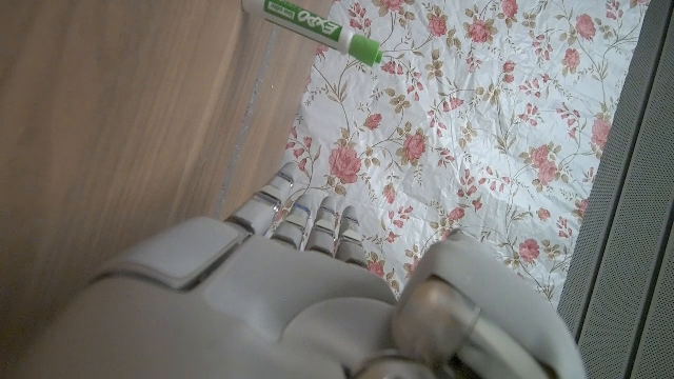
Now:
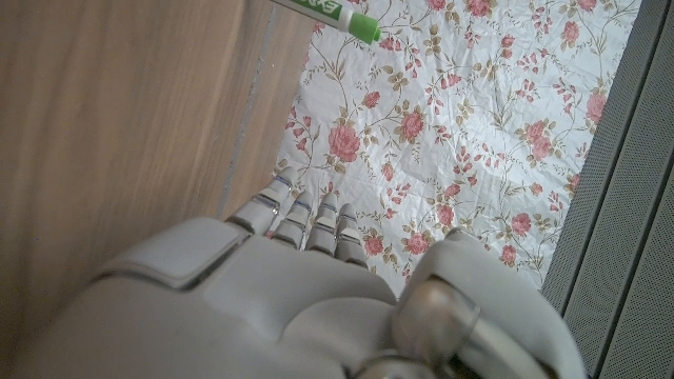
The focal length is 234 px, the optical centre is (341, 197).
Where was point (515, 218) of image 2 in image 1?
[523, 244]
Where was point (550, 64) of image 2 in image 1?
[552, 89]
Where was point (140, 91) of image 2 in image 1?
[109, 112]
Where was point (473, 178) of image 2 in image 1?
[478, 202]
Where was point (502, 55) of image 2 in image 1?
[504, 79]
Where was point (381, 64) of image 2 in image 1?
[383, 87]
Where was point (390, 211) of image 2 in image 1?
[391, 234]
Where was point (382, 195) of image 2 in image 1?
[384, 218]
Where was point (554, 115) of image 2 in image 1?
[559, 139]
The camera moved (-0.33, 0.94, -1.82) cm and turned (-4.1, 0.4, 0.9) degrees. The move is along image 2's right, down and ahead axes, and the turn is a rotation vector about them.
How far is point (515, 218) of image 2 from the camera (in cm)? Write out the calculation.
Match in image 1: (523, 244)
Lens distortion: small
Without the rotation = (523, 244) rotated by (4.1, -0.4, -0.9) degrees = (519, 224)
Parallax in y = 224 - 218 = 6 px, too small to triangulate
Depth ≈ 64.8 cm
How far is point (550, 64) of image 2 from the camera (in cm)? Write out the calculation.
Match in image 1: (552, 89)
Lens distortion: small, but non-square pixels can throw off triangulation
Depth ≈ 62.6 cm
